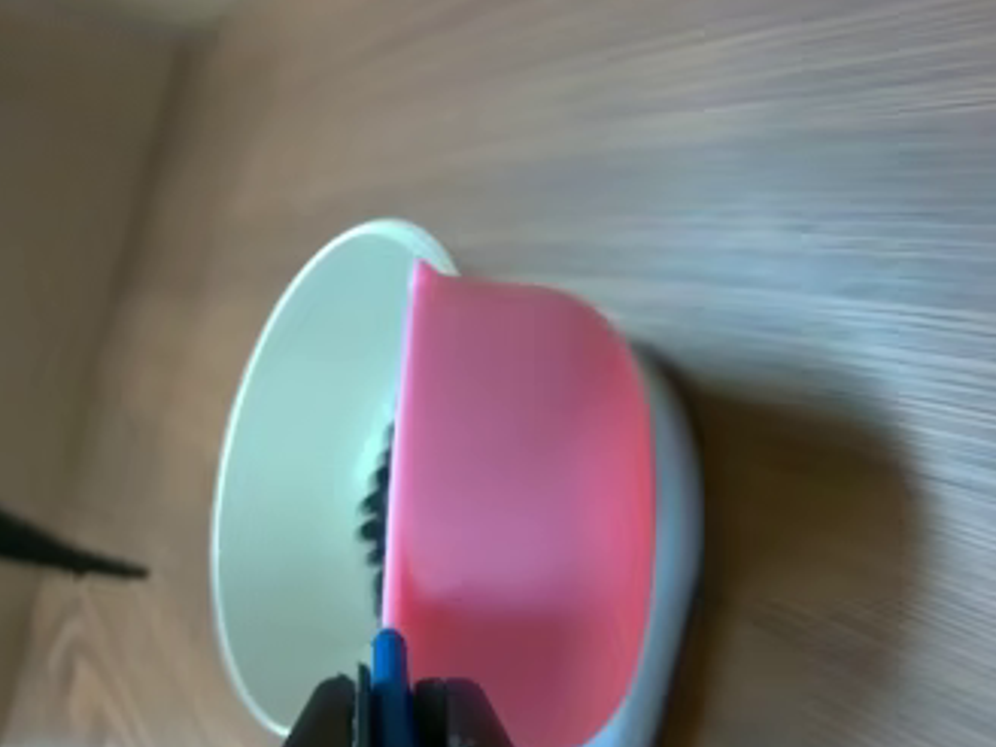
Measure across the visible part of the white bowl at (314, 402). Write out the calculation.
True span ≈ 16.7 cm
Edge pixels: (261, 717), (367, 224)
Span in pixels = sqrt((367 - 261)^2 + (717 - 224)^2) = 504 px
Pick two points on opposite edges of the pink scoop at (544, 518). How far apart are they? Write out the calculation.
True span ≈ 3.6 cm
Edge pixels: (391, 506), (651, 527)
Span in pixels = sqrt((651 - 391)^2 + (527 - 506)^2) = 261 px
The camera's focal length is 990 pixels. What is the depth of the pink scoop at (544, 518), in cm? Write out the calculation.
Distance from the camera = focal length * true span / span in pixels = 990 * 3.6 / 261 = 13.7 cm
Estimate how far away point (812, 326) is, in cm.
29.6
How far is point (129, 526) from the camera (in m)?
0.824
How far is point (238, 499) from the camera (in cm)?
39.0
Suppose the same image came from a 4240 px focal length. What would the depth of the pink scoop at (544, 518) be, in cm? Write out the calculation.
Distance from the camera = focal length * true span / span in pixels = 4240 * 3.6 / 261 = 58.5 cm
